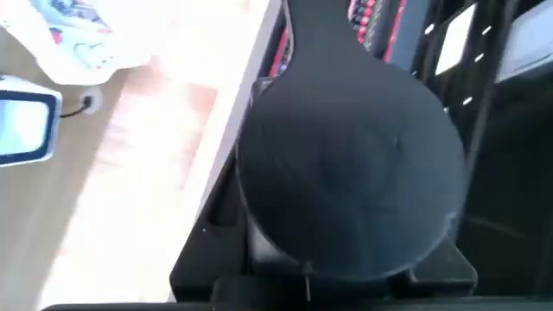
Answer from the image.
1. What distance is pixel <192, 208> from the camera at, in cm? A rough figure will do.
Approximately 32 centimeters.
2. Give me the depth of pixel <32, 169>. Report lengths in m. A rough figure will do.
Approximately 0.36 meters.
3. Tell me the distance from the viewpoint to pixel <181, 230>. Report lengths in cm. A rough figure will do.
Approximately 31 centimeters.
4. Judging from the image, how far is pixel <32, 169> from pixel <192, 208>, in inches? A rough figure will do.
Approximately 9 inches.
